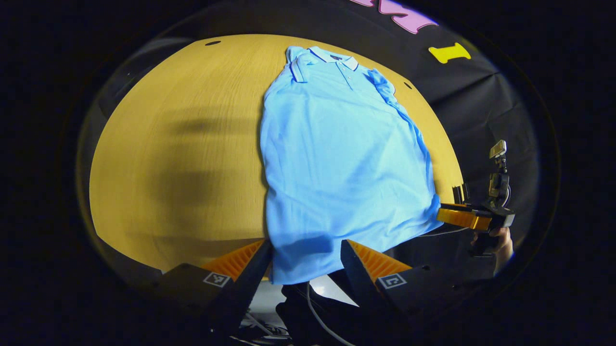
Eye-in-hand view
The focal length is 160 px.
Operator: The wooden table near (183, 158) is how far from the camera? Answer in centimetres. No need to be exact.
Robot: 12 centimetres
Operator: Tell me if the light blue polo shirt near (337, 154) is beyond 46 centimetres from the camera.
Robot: No
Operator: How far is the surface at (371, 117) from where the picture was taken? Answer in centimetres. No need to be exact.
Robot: 25 centimetres
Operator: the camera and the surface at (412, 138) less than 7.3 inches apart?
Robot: No
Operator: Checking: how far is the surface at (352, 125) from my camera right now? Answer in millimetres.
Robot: 220 millimetres
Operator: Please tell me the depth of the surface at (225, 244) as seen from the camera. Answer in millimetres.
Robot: 117 millimetres
